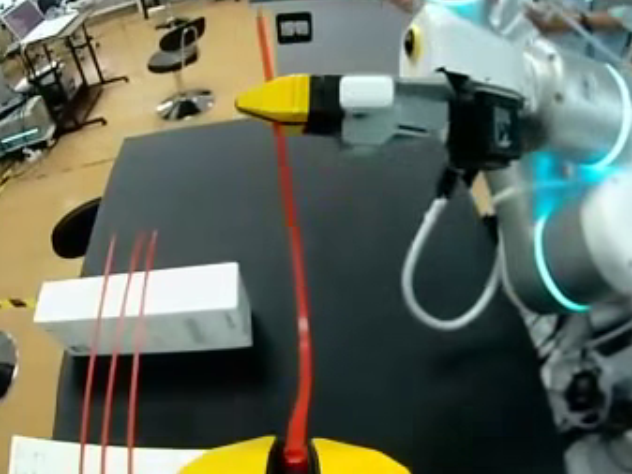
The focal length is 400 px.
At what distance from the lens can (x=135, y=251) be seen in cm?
62.0

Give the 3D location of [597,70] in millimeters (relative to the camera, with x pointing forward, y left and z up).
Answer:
(238, -224, 138)

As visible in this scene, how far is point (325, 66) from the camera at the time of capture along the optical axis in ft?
5.72

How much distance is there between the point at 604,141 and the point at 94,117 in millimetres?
2873

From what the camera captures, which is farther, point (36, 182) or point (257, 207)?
point (36, 182)

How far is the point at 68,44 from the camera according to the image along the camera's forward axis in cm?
231.9

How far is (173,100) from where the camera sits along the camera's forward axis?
7.597ft

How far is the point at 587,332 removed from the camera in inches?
38.91

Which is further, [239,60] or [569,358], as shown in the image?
[239,60]

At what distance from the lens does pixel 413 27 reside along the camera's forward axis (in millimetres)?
252

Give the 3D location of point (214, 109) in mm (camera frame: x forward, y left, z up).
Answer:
(2306, 613, 793)

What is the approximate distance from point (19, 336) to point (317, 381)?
5.152 feet

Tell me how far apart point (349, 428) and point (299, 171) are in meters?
0.46

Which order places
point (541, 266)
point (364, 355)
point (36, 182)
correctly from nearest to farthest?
1. point (541, 266)
2. point (364, 355)
3. point (36, 182)

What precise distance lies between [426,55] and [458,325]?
376 millimetres

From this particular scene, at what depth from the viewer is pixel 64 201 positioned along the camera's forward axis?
1869 mm

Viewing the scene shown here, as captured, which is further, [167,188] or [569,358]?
[569,358]

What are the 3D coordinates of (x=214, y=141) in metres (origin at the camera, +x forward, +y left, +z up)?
(0.794, 0.209, 0.202)

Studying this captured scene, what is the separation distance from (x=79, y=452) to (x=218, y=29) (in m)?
3.68

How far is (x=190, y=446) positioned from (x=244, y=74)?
262.0cm

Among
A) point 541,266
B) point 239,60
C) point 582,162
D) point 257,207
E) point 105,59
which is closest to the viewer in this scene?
point 582,162

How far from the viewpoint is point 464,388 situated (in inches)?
18.22

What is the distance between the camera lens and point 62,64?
2319mm
